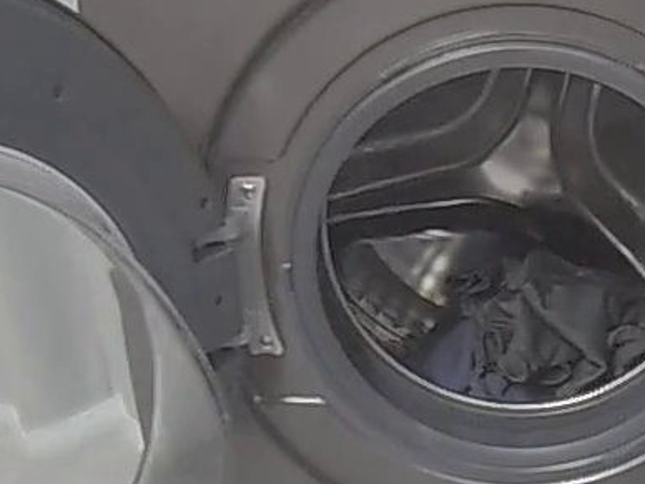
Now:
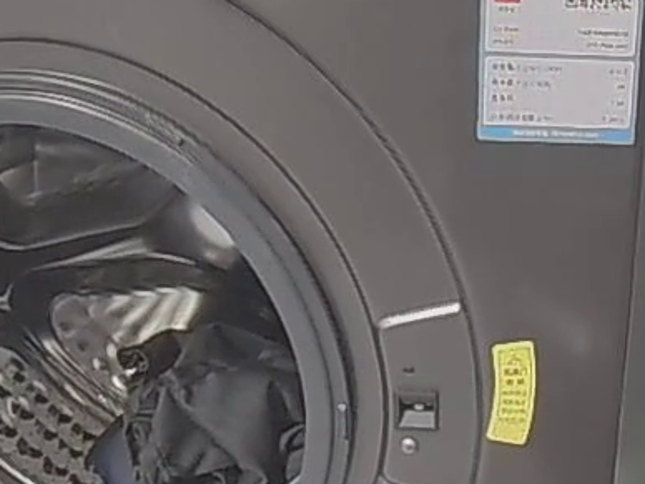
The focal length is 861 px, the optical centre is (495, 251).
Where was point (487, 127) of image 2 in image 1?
out of view
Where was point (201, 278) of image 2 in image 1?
[499, 219]
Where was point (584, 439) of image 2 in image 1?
out of view
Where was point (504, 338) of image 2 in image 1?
out of view
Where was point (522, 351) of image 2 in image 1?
out of view
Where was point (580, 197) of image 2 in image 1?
out of view
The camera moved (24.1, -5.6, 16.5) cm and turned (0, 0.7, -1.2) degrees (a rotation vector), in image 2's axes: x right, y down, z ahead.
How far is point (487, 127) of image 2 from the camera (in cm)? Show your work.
Same point in image 1: out of view, so can't triangulate
Depth by eye ≈ 35.9 cm
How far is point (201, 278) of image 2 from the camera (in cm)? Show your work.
Same point in image 1: (499, 219)
Lens distortion: too large to triangulate
Depth by eye ≈ 70.3 cm
